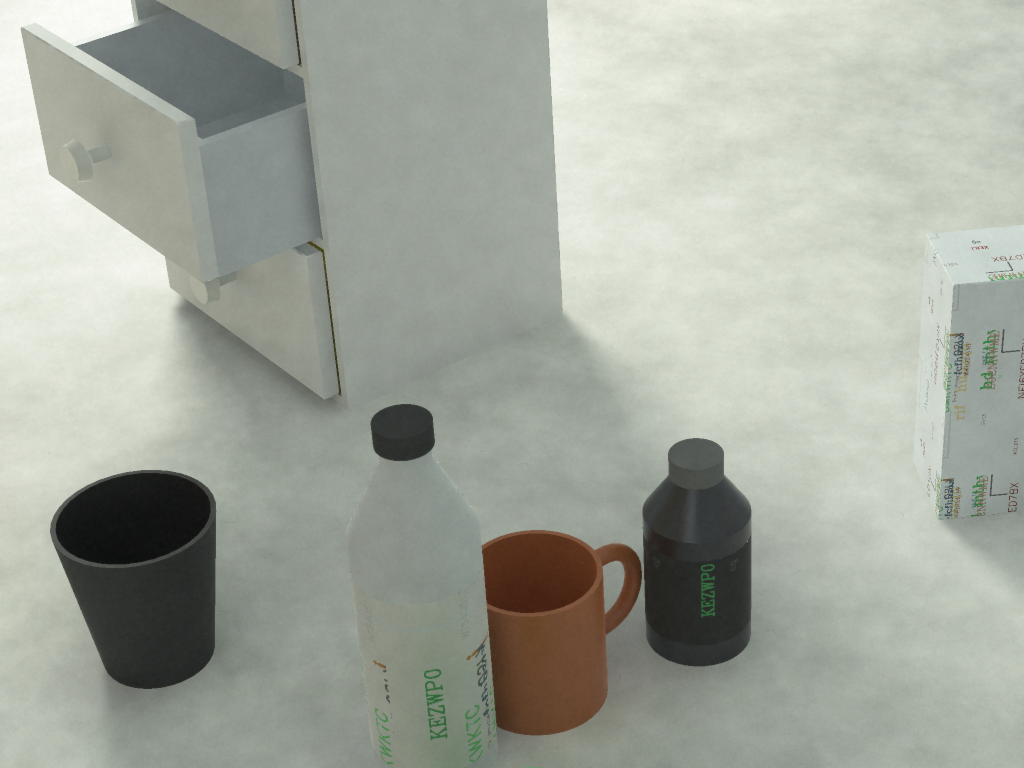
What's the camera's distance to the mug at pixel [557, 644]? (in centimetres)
109 centimetres
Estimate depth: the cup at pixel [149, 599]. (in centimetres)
113 centimetres
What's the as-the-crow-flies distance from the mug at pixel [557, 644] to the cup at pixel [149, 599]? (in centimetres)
22 centimetres
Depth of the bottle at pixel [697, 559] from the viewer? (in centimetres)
112 centimetres
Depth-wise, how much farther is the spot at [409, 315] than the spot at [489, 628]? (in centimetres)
31 centimetres
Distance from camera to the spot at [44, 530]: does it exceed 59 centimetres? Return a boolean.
True
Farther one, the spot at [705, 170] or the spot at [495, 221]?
The spot at [705, 170]
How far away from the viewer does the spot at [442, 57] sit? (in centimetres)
133 centimetres
